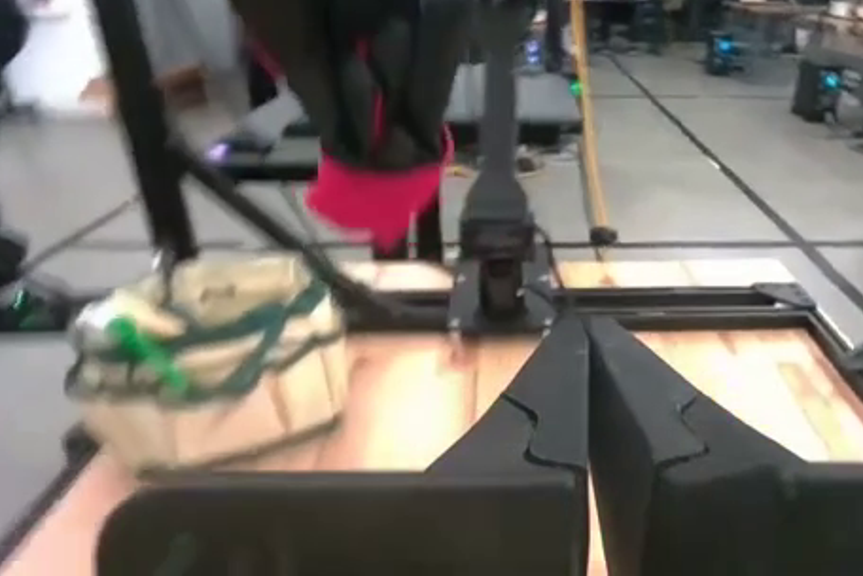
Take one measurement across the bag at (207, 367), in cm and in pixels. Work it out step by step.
Real size ≈ 17.4 cm
Opposite edges: (183, 266), (229, 459)
Size in pixels = √((229 - 183)² + (459 - 266)²) = 198 px
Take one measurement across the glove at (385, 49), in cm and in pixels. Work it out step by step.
Real size ≈ 8.5 cm
Opposite edges: (287, 77), (468, 26)
Size in pixels = √((468 - 287)² + (77 - 26)²) = 188 px
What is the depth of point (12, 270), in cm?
69.3
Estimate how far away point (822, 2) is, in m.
5.222
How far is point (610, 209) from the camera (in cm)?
334.6
